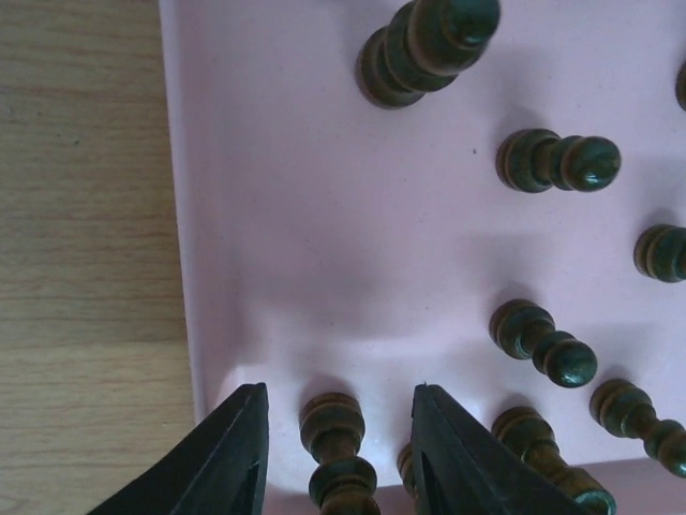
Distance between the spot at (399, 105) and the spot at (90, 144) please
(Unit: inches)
2.7
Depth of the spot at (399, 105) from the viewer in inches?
3.7
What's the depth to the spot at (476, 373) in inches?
4.7
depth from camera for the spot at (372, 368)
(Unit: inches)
4.4
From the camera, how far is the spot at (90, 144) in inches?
3.6
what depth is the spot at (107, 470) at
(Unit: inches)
4.4
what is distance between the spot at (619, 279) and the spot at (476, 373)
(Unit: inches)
1.9
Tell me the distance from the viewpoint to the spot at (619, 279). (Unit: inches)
4.6
